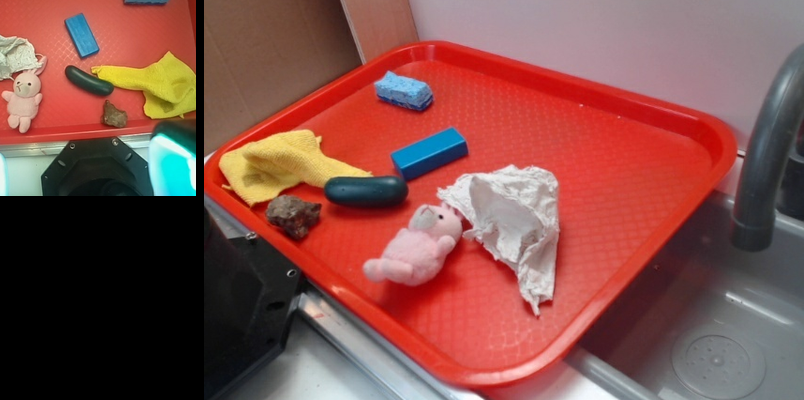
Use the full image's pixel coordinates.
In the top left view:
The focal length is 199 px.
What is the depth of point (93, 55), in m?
0.29
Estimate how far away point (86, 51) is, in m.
0.28
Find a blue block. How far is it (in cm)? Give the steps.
Position in the image: (81, 35)
Edges: (73, 16), (90, 54)
Apparent size = √((90 - 73)² + (54 - 16)²) = 42 px
Physical size ≈ 6.0 cm
Depth = focal length × physical size / apparent size = 199 × 6.0 / 42 = 28.4 cm
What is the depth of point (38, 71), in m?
0.28
